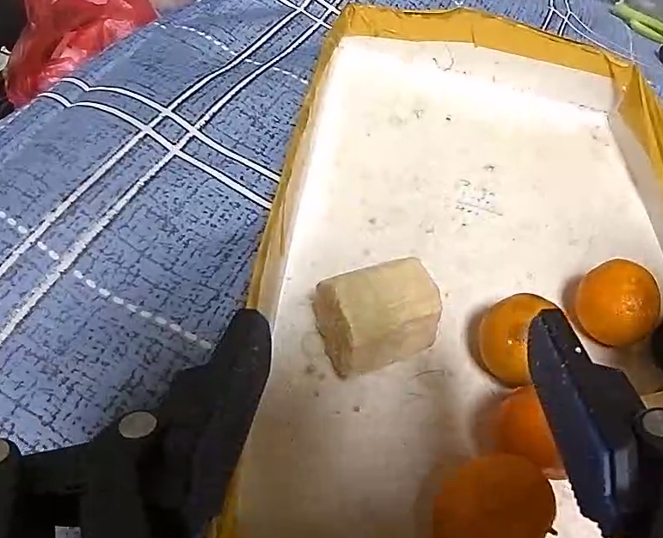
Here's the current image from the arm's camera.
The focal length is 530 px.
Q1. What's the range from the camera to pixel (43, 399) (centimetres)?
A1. Approximately 14 cm.

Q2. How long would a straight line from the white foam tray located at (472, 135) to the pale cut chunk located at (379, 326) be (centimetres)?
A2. Around 15 cm, point to point.

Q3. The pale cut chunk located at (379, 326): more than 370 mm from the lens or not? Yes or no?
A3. No

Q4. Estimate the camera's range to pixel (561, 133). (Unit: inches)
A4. About 11 in from the camera.

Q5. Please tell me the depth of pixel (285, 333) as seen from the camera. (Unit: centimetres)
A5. The depth is 18 cm.

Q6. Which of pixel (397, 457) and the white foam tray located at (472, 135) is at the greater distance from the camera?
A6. The white foam tray located at (472, 135) lies farther out.

